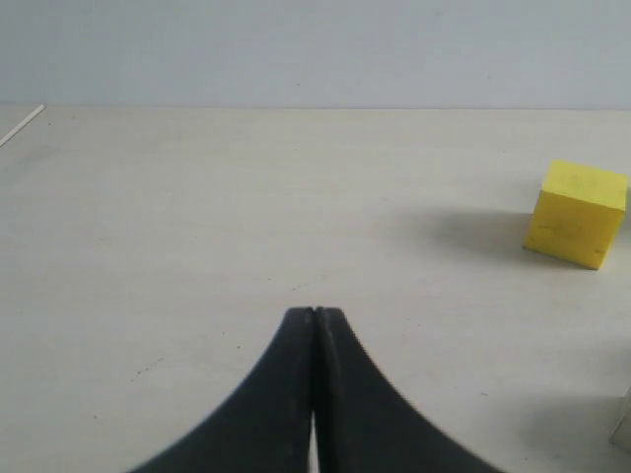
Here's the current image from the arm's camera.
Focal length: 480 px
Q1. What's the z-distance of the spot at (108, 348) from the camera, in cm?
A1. 33.2

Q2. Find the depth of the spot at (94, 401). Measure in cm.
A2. 29.9

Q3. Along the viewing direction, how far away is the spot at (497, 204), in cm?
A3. 48.2

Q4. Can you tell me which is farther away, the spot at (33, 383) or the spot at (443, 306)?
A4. spot at (443, 306)

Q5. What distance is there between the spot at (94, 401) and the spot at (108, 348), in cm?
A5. 4.1

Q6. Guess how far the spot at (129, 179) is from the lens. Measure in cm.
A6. 51.1

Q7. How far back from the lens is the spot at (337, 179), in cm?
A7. 51.8

